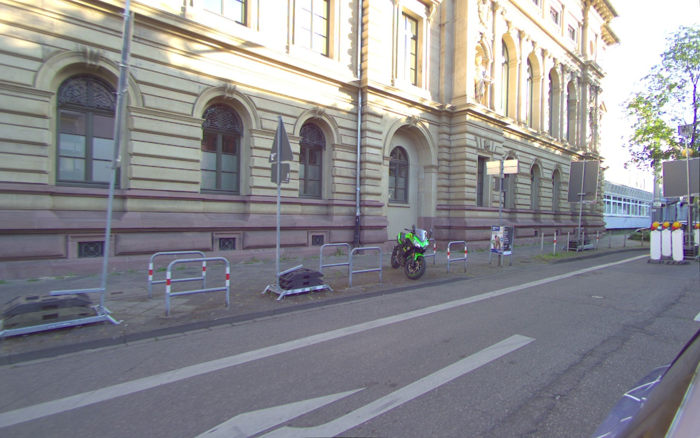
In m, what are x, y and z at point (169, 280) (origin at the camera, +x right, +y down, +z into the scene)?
(-3.45, 1.24, 7.09)

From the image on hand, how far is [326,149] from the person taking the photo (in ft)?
40.4

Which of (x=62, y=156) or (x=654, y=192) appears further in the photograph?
(x=654, y=192)

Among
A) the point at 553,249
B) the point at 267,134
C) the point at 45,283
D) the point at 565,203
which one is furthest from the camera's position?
the point at 565,203

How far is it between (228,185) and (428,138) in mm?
8505

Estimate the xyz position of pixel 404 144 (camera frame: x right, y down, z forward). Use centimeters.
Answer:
(244, -277, 1488)

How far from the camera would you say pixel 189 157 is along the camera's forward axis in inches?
355

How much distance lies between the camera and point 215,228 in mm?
9453

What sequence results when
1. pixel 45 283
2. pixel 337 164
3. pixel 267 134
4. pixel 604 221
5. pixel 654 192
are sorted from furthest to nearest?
pixel 654 192, pixel 604 221, pixel 337 164, pixel 267 134, pixel 45 283

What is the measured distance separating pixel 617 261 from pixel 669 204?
46.4 meters

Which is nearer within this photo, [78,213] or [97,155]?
[78,213]

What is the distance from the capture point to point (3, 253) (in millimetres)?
6773

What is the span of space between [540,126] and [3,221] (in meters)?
23.4

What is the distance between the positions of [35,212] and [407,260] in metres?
7.83

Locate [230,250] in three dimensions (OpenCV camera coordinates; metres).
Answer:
(-3.08, 0.91, 9.67)

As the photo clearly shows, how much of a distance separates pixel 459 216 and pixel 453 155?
98.7 inches

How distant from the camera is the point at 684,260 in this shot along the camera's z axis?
12934 millimetres

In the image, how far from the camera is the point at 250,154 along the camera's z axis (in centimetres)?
1030

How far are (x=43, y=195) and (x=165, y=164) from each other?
238 centimetres

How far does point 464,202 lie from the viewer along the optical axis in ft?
49.3

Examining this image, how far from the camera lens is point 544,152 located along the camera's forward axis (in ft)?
67.4

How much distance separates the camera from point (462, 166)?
15.0 meters

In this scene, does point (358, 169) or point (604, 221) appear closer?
point (358, 169)
